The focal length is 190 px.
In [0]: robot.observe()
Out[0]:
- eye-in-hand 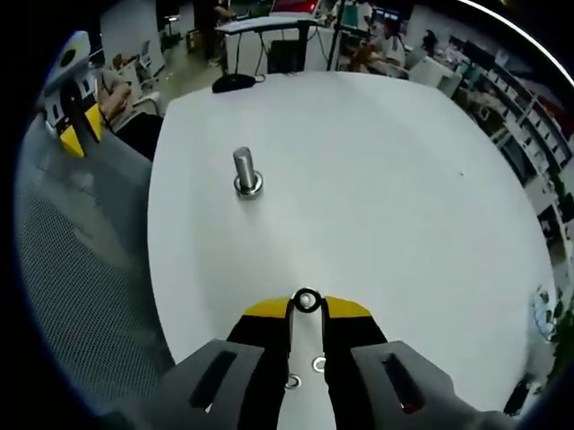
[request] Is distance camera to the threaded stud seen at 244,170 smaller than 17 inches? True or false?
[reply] true
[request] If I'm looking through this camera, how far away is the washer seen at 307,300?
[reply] 5.1 inches
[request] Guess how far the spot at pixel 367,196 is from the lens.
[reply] 10.1 inches
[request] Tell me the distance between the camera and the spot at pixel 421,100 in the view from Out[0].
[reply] 19.9 inches
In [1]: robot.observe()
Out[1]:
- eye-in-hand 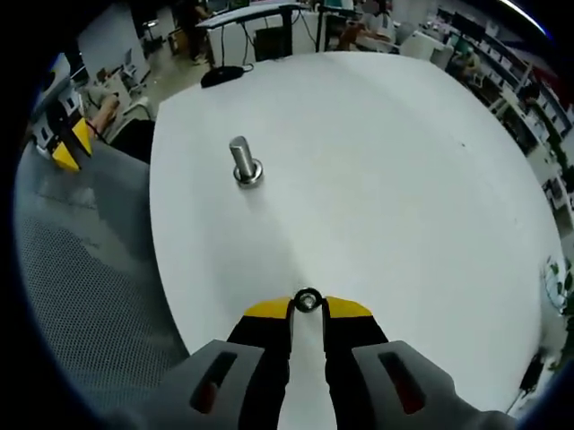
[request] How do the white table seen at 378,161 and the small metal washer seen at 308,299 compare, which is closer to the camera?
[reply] the small metal washer
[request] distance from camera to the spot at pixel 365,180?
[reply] 9.4 inches
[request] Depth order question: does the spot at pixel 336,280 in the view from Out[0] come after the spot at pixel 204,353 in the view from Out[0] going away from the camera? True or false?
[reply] true
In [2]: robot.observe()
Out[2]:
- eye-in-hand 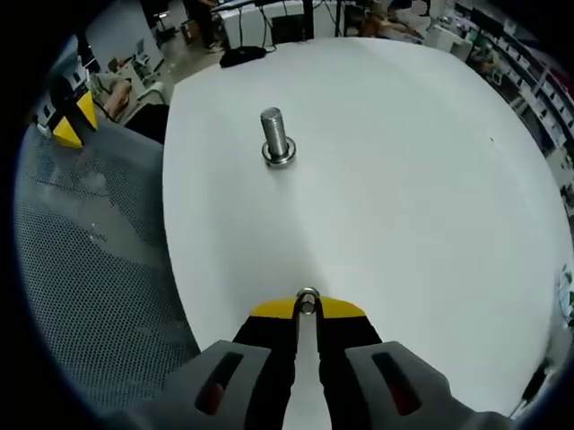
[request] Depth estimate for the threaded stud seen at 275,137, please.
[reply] 6.5 inches
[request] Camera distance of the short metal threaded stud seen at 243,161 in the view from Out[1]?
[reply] 7.6 inches
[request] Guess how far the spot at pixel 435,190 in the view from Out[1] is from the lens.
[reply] 9.4 inches
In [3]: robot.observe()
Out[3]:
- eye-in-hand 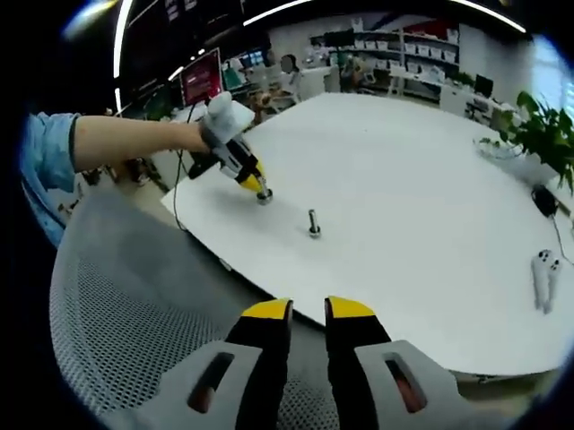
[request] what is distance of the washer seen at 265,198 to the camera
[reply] 15.8 inches
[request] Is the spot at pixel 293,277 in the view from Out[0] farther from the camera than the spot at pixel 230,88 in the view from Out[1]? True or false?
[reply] false
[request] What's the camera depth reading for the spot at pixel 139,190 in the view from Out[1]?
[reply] 9.2 inches
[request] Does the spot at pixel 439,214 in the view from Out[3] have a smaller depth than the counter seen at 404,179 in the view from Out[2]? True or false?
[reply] false
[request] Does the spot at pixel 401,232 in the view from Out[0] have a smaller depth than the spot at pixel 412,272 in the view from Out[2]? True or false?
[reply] false
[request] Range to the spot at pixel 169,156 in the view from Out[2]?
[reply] 9.0 inches
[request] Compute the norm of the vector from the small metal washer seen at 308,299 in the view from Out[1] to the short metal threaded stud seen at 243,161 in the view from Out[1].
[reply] 6.0 inches
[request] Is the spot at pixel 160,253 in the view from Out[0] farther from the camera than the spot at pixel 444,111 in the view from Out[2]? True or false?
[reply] false
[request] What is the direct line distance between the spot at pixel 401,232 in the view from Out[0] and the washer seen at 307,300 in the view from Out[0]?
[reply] 6.9 inches
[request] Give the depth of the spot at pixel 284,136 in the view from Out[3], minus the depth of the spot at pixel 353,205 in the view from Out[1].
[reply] 16.6 inches
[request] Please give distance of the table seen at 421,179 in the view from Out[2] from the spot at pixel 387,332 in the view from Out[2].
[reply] 7.1 inches
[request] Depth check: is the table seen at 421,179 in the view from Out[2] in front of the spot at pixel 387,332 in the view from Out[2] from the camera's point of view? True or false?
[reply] false
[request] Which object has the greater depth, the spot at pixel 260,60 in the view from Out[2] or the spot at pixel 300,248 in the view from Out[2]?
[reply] the spot at pixel 260,60 in the view from Out[2]
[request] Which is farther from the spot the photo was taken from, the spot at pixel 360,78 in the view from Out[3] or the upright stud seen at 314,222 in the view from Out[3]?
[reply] the spot at pixel 360,78 in the view from Out[3]
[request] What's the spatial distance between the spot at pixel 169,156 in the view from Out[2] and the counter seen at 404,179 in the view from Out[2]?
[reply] 12.7 inches
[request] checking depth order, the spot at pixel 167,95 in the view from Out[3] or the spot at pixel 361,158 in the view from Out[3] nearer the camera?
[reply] the spot at pixel 361,158 in the view from Out[3]
